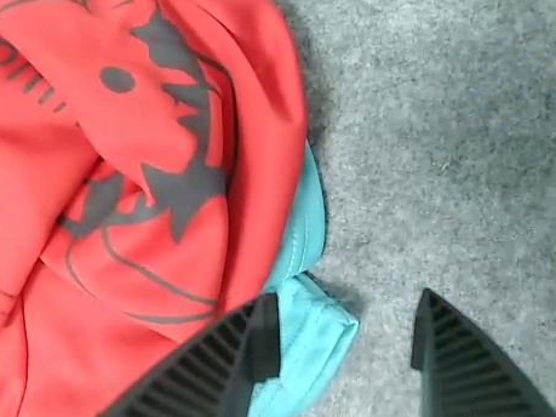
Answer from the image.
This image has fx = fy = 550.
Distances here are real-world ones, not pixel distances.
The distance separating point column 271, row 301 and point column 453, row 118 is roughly 144 millimetres.
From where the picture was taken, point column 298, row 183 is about 232 millimetres away.
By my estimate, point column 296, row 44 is 241 millimetres from the camera.
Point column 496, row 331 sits 232 millimetres from the camera.
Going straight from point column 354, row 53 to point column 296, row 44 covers 26 millimetres.
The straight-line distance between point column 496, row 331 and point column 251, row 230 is 117 millimetres.
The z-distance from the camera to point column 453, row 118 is 232 millimetres.
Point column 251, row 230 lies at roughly 204 millimetres from the camera.
